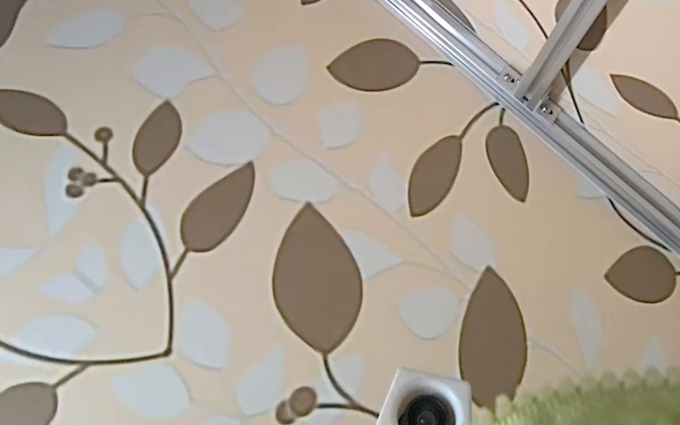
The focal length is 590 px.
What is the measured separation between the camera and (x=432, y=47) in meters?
0.766

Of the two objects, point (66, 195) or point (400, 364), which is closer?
point (400, 364)

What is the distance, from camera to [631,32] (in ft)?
1.799

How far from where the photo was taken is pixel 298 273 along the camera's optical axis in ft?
2.194

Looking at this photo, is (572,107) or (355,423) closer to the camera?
(355,423)

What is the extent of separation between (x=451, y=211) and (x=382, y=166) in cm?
9.6

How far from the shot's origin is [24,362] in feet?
2.081

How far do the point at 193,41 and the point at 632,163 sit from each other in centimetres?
55.0

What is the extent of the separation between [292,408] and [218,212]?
212 millimetres

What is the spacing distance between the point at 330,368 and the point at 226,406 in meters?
0.105

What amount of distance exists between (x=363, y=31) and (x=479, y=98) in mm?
169

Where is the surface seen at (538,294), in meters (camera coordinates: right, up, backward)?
(0.239, -0.092, -0.670)

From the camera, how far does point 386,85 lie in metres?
0.744

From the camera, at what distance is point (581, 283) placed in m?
0.676

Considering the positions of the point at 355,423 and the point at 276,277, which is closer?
the point at 355,423

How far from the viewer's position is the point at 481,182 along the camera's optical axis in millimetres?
710

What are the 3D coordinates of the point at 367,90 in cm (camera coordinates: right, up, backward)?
(4.2, 14.2, -74.1)

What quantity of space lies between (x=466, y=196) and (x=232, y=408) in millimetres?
333

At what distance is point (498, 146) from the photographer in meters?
0.727

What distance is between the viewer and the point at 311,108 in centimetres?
73.0

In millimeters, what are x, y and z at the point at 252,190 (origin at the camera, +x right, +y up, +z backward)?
(-88, 24, -695)
